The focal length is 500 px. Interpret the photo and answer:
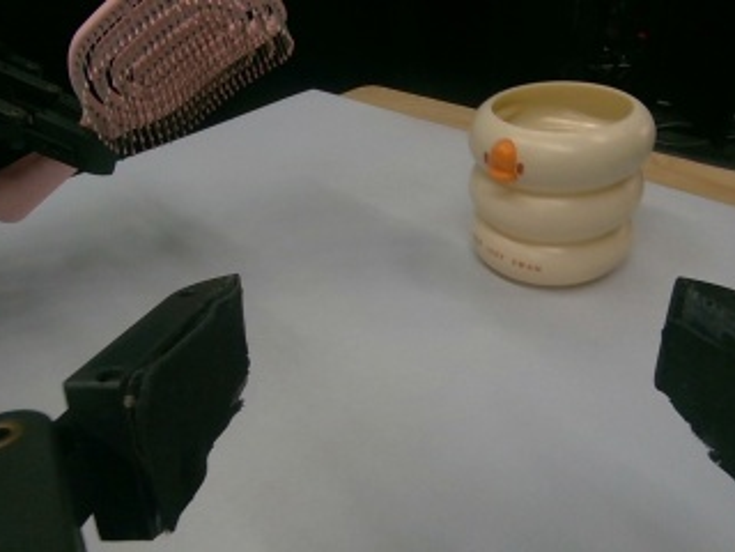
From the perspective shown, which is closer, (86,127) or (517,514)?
(517,514)

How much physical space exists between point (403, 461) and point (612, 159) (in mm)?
180

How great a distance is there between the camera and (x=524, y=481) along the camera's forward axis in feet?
0.681

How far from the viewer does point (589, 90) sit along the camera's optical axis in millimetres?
292

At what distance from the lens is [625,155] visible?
24.8cm

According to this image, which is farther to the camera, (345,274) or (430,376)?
(345,274)

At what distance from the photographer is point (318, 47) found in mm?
1366

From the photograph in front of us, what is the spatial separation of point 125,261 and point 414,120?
0.325 meters

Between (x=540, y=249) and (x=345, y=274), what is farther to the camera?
(x=345, y=274)

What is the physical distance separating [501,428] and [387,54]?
147.9cm

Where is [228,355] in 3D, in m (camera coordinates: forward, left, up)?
(0.085, 0.023, -0.013)

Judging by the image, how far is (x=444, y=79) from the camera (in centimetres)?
157.3

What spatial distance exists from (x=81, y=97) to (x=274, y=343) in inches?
6.35

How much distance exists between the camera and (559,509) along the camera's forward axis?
196 mm

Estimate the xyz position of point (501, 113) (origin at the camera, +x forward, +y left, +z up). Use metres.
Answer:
(0.300, -0.083, 0.099)

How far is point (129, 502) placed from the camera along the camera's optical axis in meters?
0.066

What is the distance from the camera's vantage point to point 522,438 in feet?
0.734

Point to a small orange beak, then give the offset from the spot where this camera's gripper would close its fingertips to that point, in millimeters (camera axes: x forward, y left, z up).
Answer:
(504, 159), offset (145, -55, 67)
